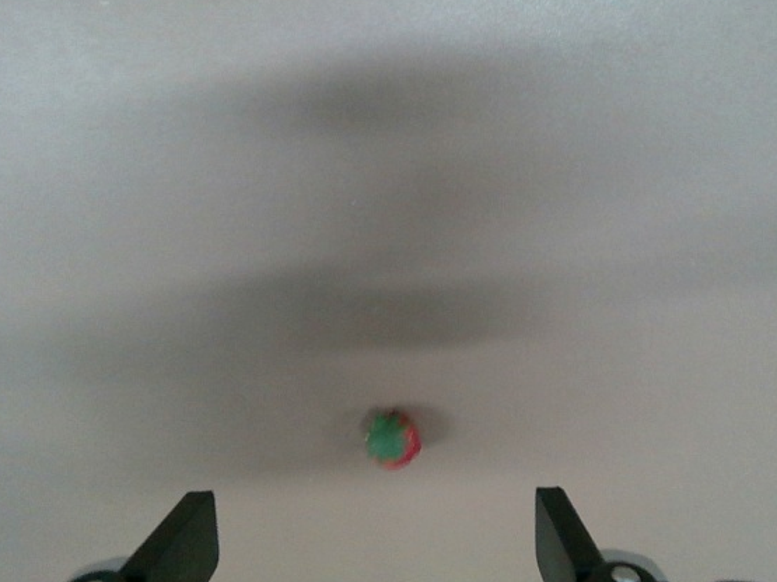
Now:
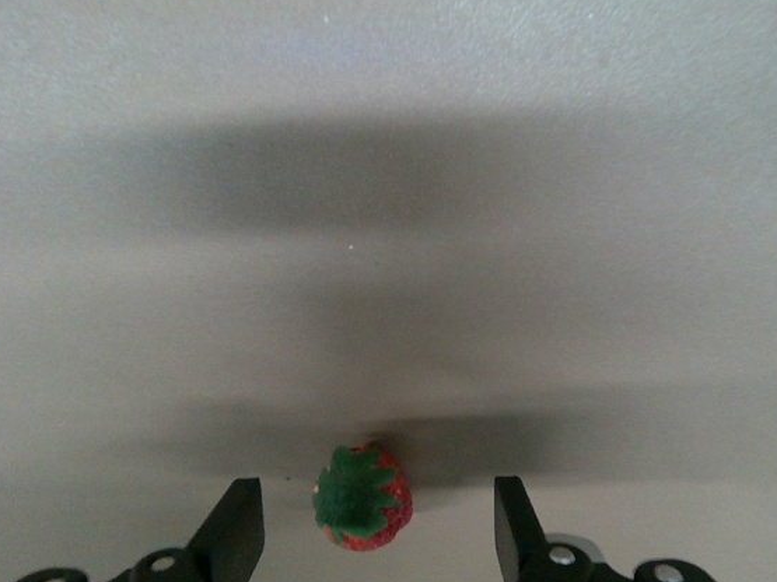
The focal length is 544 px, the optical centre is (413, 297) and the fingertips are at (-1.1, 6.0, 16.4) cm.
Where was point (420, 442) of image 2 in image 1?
[433, 409]
